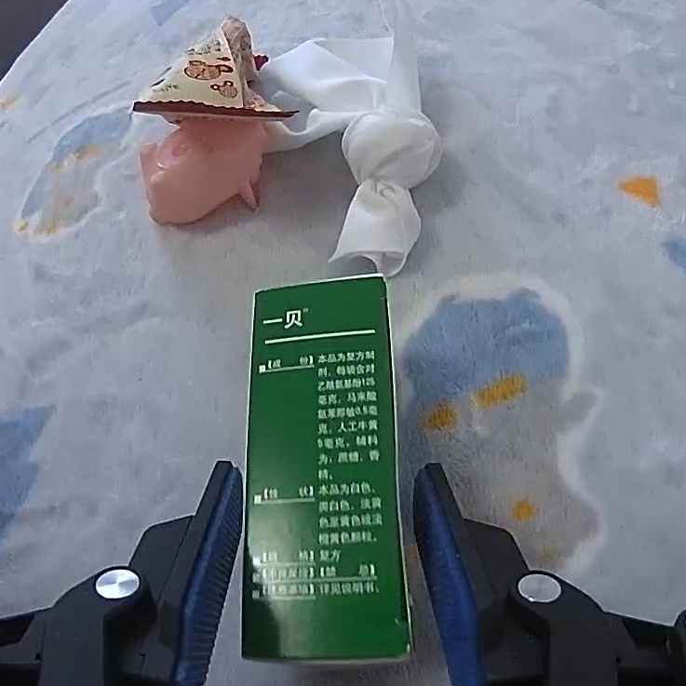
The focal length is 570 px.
> Does the green medicine box at (325, 562) measure less than 4 cm in width? True or false?
True.
> The knotted white tissue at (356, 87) doesn't move, so does the green medicine box at (325, 562) have to travel farther from the camera or closer to the camera to get to it?
farther
> To place the knotted white tissue at the green medicine box at (325, 562), would a person move it down or up in the picture?
down
